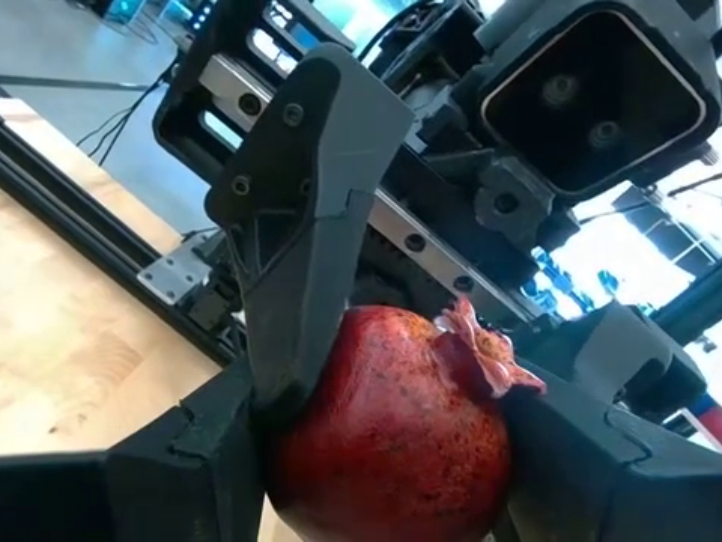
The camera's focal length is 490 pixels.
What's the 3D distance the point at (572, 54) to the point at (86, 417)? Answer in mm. approx. 402mm
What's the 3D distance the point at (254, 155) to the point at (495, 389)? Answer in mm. approx. 82mm
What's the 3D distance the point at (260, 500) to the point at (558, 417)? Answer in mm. approx. 50mm
